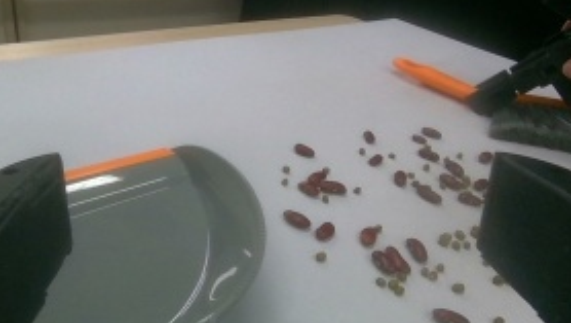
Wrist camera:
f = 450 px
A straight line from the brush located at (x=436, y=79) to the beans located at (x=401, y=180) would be 20.2 centimetres long.
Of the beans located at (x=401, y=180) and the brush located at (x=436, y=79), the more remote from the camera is the brush.
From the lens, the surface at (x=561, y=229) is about 8.0 centimetres away.
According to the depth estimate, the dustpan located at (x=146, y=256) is 21.0 centimetres from the camera.
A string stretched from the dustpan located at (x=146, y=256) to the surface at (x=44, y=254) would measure 13.9 centimetres.
